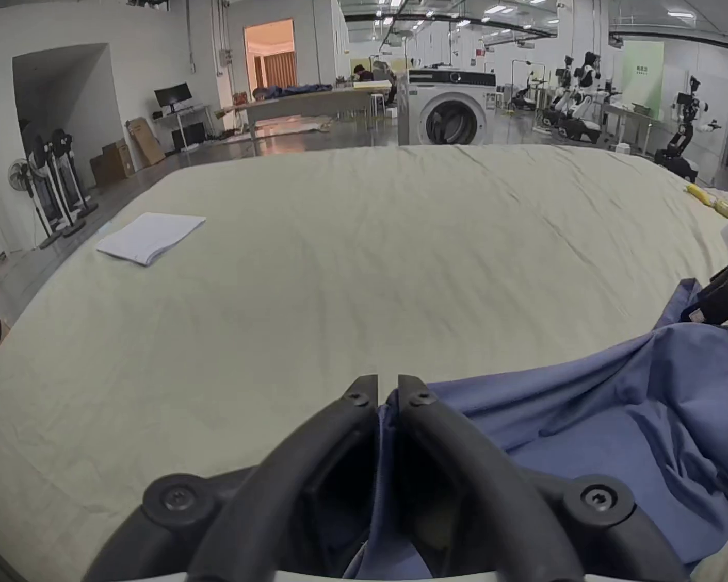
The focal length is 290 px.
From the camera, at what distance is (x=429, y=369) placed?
0.794ft

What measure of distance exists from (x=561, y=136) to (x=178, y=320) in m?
5.490

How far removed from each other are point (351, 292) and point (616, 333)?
0.300 metres

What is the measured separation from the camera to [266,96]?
1369 mm

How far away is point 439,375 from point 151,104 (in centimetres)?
606.7

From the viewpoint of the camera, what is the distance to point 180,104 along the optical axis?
406.0 centimetres

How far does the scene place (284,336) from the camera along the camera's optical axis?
0.278m

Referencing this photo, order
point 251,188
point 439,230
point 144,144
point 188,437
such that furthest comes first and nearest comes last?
point 144,144, point 251,188, point 439,230, point 188,437

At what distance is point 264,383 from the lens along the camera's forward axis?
0.780ft

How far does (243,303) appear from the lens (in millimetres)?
314

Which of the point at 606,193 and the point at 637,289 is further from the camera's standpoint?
the point at 606,193

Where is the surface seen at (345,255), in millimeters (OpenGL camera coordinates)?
(-24, 45, -375)

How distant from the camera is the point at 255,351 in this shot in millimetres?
264

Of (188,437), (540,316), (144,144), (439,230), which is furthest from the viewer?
(144,144)

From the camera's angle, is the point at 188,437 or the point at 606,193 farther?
the point at 606,193

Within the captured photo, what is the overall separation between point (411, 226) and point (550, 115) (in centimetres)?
580.0

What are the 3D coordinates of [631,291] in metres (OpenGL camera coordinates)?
(0.347, -0.014, -0.275)

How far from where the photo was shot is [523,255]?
13.83 inches

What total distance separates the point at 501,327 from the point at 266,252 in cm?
30.9

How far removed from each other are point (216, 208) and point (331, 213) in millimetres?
253

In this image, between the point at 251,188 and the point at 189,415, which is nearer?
the point at 189,415

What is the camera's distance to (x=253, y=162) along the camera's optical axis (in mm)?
798

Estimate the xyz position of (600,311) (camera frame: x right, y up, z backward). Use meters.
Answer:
(0.269, -0.032, -0.263)
